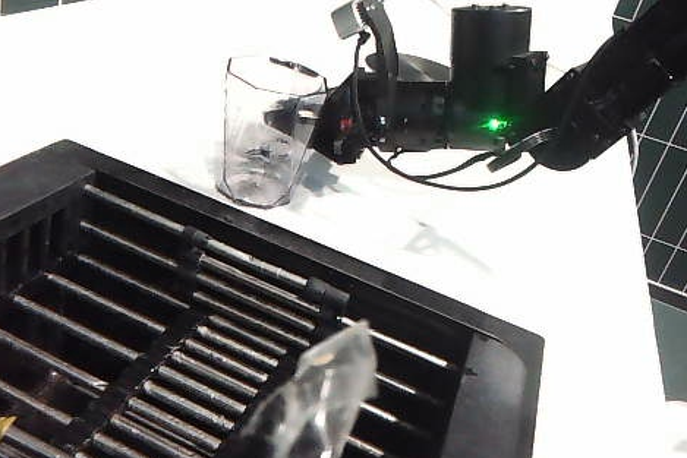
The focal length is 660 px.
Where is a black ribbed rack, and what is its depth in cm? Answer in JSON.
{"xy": [119, 324], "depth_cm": 47.3}
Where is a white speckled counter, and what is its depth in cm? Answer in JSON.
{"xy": [75, 91], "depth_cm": 63.0}
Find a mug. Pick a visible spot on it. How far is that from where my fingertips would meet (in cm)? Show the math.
Where the fingertips would meet: at (284, 430), depth ≈ 9.5 cm
Mug: at (267, 132), depth ≈ 48.6 cm
Forward = object depth - fingertip depth = 48.6 - 9.5 = 39.1 cm
Right of the fingertips ≈ -5.1 cm
Down from the fingertips ≈ -6.1 cm
Total distance = sqrt(forward^2 + right^2 + down^2) = sqrt(39.1^2 + (-5.1)^2 + (-6.1)^2) = 39.9 cm
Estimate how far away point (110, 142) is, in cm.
55.9
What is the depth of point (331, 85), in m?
0.81
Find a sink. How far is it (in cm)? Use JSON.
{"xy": [498, 398], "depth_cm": 38.7}
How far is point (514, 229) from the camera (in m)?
0.60
